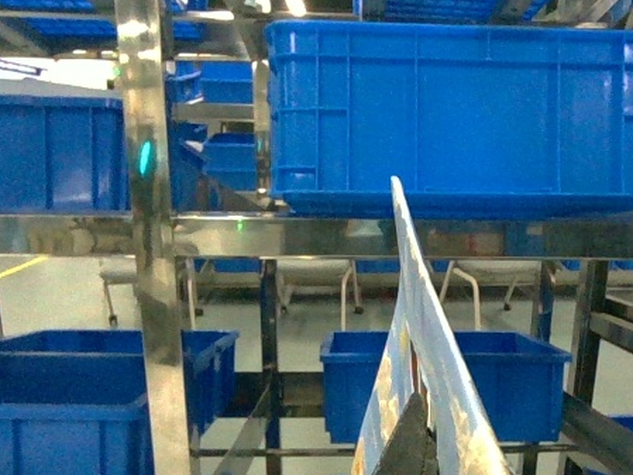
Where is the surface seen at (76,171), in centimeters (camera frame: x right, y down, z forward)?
(-33.9, -9.3, 86.2)

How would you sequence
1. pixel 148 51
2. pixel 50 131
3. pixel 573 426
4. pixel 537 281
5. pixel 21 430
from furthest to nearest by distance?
pixel 537 281 > pixel 573 426 > pixel 50 131 > pixel 21 430 > pixel 148 51

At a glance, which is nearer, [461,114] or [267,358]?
[461,114]

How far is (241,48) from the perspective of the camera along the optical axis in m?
1.190

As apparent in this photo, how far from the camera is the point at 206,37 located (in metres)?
1.181

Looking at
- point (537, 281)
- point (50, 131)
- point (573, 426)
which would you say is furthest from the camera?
point (537, 281)

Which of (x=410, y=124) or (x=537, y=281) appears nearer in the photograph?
(x=410, y=124)

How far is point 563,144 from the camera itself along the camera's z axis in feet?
1.754

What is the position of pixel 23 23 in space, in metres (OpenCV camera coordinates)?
(-0.528, -0.388, 1.131)

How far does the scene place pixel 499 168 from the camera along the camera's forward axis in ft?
1.760

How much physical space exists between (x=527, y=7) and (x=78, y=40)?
33.95 inches

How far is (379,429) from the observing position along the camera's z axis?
156 millimetres

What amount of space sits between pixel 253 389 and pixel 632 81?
1036 mm

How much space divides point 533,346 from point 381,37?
2.806 ft

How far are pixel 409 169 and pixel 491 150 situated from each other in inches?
3.22

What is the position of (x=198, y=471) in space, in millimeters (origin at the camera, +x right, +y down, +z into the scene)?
(-131, 261, 630)

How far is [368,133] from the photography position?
0.541m

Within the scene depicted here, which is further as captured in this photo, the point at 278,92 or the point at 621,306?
the point at 621,306

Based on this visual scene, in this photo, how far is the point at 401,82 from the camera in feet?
1.775

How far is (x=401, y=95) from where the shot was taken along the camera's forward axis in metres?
0.541

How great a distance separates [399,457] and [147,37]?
0.526 metres

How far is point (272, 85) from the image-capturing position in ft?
1.903

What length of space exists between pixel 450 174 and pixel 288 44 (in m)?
0.194
